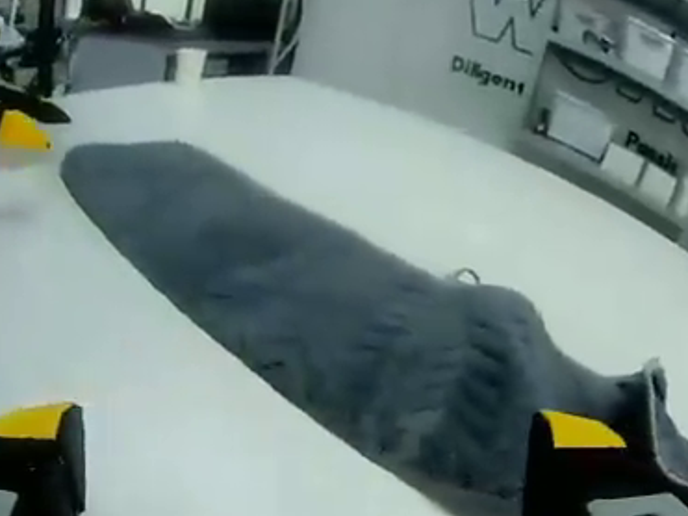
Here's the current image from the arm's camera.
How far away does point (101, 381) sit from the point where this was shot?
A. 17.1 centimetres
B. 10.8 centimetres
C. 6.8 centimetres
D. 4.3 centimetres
A
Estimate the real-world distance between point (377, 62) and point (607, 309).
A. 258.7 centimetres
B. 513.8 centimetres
A
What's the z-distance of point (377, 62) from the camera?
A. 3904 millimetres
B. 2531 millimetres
B
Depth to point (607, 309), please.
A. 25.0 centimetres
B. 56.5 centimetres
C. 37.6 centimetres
C
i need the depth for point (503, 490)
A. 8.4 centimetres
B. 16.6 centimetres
B
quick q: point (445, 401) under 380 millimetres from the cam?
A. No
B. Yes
B
